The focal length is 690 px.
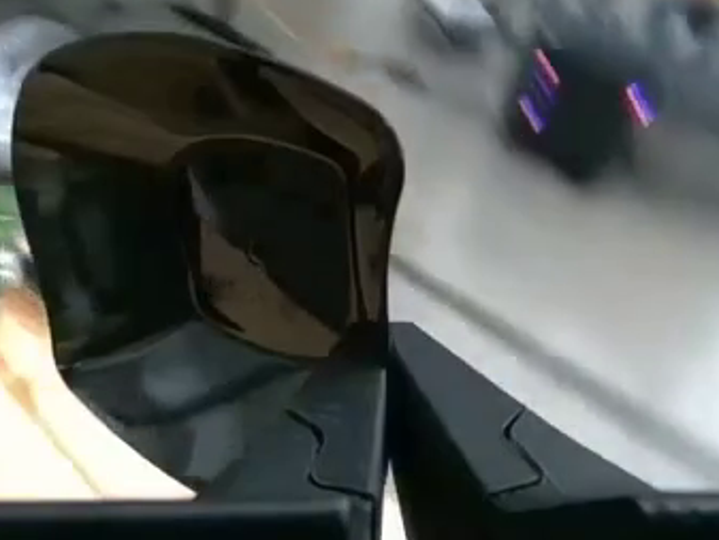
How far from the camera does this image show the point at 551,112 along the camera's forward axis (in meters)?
2.81

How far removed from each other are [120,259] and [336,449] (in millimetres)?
90

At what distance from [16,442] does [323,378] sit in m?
0.64

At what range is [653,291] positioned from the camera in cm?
239.0

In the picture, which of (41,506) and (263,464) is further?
(263,464)

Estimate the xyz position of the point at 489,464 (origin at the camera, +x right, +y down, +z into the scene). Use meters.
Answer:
(0.012, 0.017, 0.064)

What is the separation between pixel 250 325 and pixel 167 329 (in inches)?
0.79

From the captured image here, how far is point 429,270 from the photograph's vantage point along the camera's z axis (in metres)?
2.25

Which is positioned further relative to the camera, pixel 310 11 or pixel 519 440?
pixel 310 11

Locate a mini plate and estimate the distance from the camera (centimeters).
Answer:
[199, 218], 13.2 centimeters

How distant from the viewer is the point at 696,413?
1997 millimetres

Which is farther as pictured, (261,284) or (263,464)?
(261,284)

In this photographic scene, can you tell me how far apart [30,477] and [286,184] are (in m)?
0.59

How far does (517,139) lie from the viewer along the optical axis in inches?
117.17

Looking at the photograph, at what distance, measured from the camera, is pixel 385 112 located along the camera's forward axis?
2.95 meters

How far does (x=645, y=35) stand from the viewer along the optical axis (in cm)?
286.9

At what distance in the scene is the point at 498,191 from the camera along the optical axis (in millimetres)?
2688

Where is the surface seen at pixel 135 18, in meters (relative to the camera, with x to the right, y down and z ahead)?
(-1.072, -1.202, 3.176)
